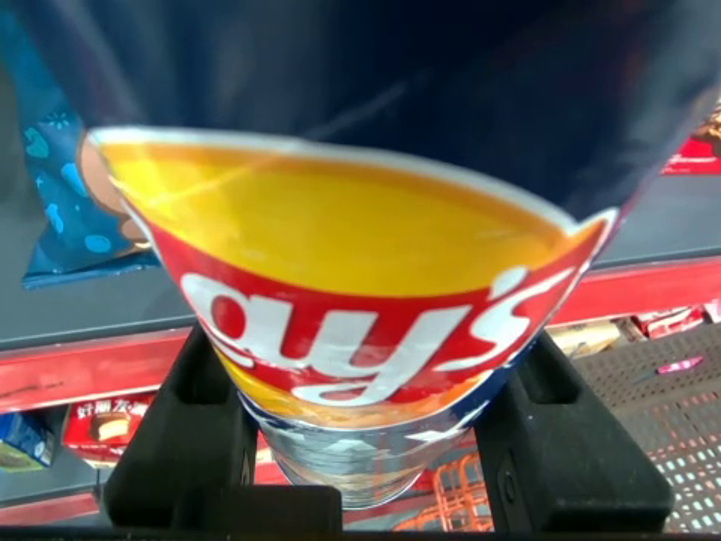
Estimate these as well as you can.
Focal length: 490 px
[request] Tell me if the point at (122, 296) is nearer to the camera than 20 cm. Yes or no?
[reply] No
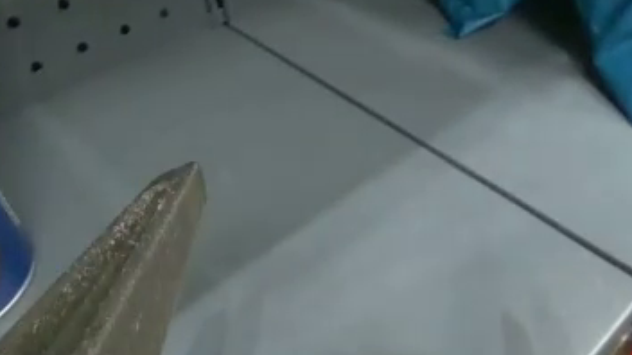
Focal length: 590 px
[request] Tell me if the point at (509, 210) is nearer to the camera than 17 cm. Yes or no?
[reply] No
